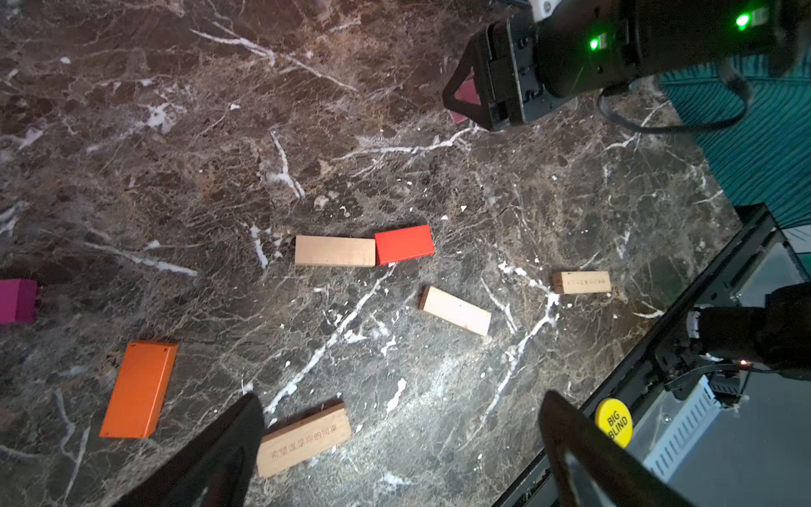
Operator: Could you tell me the width of the red block @ (404, 243) (centimeters)? Tell me briefly.
Robot: I'd put it at 3.0 cm.
Operator: Report the depth value at the red block @ (404, 243). (Unit: centimeters) Tell me briefly.
Robot: About 29.0 cm from the camera.
Operator: Estimate the distance between the camera and the orange block @ (139, 391). (Unit: centimeters) Tell me briefly.
Robot: Its depth is about 21.0 cm.
Operator: How long does the red block @ (404, 243) measure from end to end (centimeters)? Tell me briefly.
Robot: 6.0 cm end to end.
